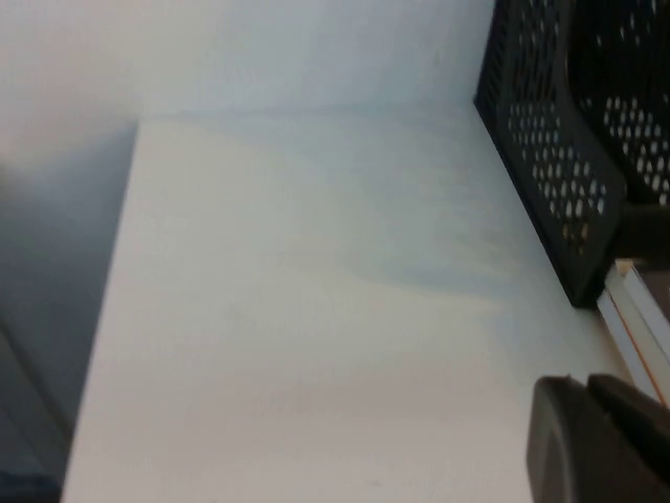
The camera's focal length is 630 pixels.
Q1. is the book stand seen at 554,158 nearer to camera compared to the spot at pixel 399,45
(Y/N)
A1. Y.

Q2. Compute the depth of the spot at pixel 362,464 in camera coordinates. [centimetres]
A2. 35.8

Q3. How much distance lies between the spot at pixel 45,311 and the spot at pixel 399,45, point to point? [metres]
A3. 0.481

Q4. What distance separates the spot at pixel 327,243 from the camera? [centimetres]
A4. 48.9

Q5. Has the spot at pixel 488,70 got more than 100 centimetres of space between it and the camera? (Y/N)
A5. N.

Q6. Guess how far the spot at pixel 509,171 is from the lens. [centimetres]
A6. 55.9

